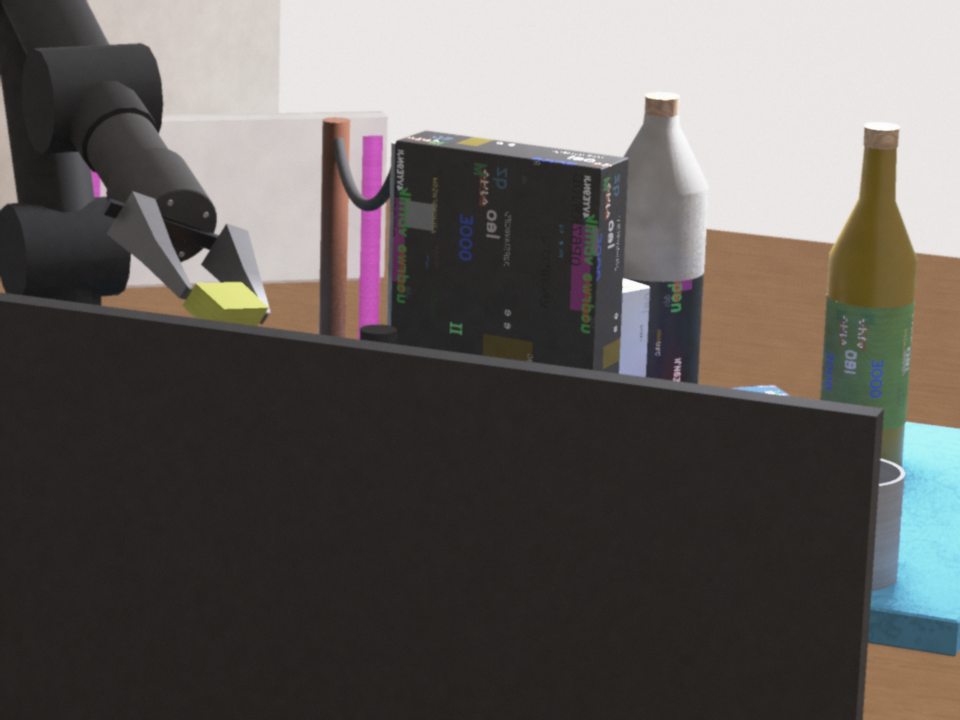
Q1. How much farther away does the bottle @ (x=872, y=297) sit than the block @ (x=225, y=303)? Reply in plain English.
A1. That's about 0.4 m.

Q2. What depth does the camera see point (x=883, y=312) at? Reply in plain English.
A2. Its depth is about 2.7 m.

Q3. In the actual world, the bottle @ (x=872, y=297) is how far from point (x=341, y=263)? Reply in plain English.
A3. Looks like 0.5 m.

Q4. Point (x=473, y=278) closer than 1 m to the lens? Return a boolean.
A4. false

